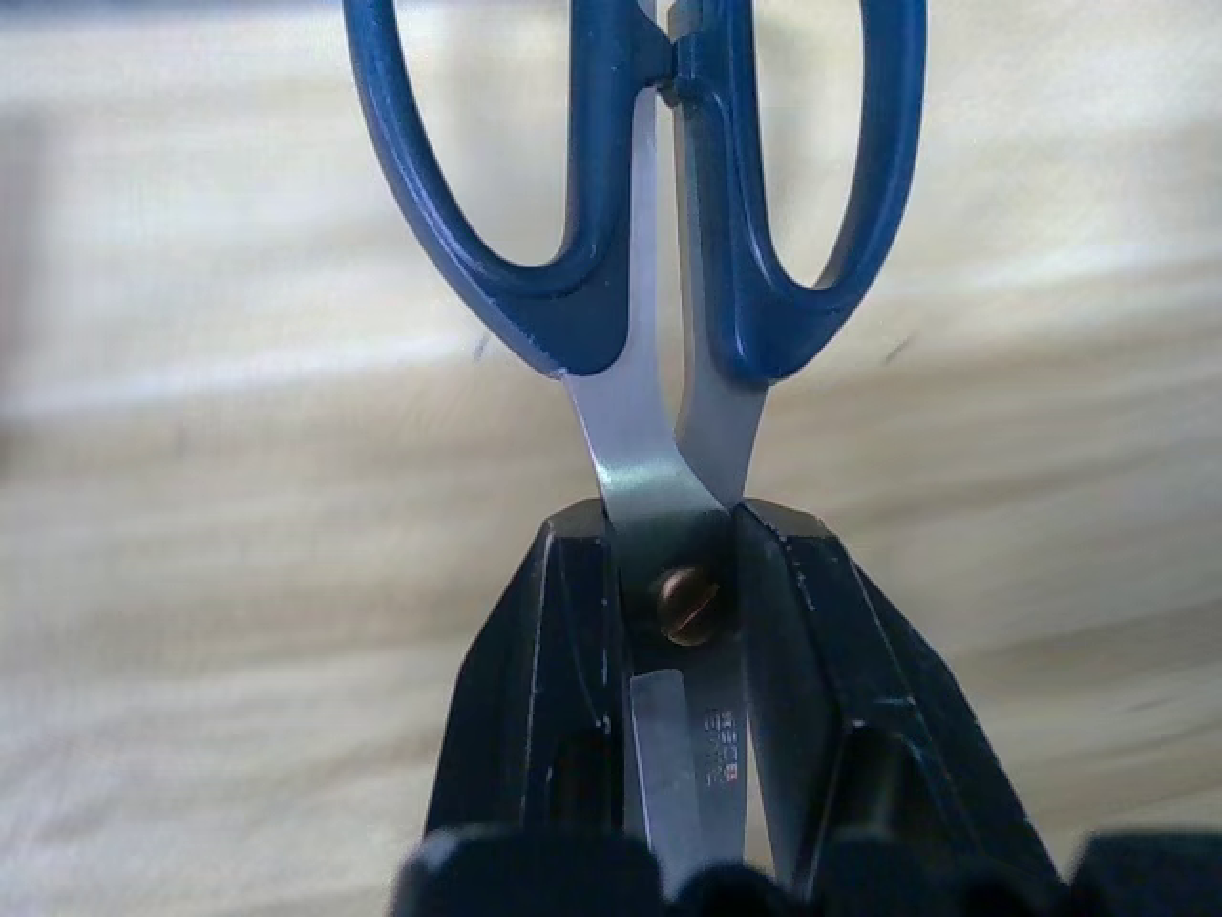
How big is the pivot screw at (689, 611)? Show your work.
Physical size ≈ 1.0 cm
Edges: (683, 566), (695, 645)
Size in pixels = √((695 - 683)² + (645 - 566)²) = 80 px
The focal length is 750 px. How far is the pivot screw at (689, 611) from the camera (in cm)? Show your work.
Depth = focal length · physical size / size in pixels = 750 · 1.0 / 80 = 9.4 cm
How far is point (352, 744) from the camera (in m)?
0.131
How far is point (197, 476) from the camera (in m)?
0.138
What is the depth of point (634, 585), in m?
0.092
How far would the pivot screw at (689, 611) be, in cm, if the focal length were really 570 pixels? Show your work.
Depth = focal length · physical size / size in pixels = 570 · 1.0 / 80 = 7.1 cm
